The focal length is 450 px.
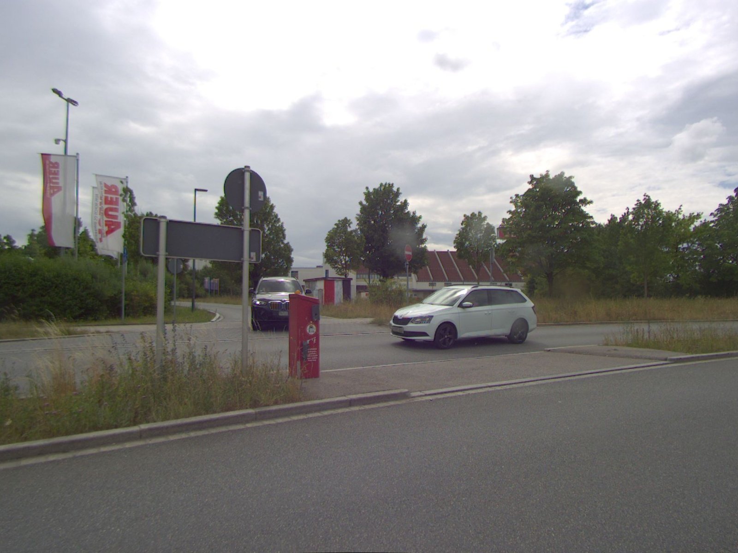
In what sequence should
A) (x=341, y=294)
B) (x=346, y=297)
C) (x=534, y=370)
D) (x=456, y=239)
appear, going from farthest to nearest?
(x=456, y=239)
(x=341, y=294)
(x=346, y=297)
(x=534, y=370)

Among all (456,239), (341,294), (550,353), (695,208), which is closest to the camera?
(550,353)

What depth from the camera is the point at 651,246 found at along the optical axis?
3448cm

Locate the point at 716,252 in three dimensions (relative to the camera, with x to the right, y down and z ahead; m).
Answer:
(28.11, -1.88, 37.49)

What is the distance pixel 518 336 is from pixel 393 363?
19.5ft

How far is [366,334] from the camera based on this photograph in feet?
41.0

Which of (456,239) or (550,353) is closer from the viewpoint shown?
(550,353)

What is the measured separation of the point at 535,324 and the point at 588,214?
33.0 meters

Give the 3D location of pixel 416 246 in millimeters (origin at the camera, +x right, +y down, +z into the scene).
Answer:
(4694, -2857, 45574)

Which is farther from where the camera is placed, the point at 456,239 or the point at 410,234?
the point at 410,234

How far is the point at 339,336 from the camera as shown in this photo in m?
12.2

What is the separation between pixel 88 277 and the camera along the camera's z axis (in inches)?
696

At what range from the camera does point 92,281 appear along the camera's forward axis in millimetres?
17261

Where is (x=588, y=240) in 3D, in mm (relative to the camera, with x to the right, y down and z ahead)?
(18259, -2863, 38366)

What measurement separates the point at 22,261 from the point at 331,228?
26.2m

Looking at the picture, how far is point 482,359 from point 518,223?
34.3 m

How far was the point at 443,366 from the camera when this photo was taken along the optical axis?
7.75 meters

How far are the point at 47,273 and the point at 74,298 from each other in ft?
3.99

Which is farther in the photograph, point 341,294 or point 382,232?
point 382,232

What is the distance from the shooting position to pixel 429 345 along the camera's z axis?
11.0 metres

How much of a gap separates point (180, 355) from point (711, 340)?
11053mm

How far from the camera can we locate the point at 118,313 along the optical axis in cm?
1630

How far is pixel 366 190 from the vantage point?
45.4 meters
